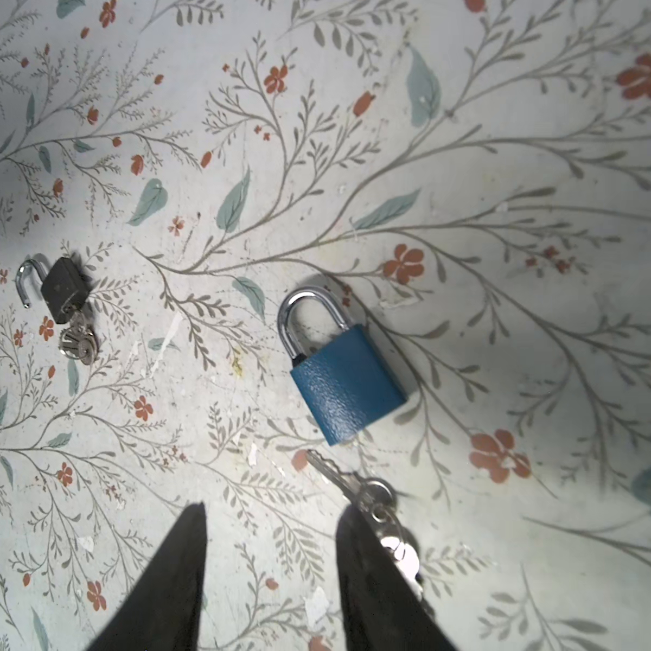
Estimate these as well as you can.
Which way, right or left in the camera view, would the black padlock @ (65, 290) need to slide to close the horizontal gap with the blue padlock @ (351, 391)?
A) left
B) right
B
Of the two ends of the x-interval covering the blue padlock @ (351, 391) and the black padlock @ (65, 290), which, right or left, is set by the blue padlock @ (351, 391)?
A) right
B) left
A
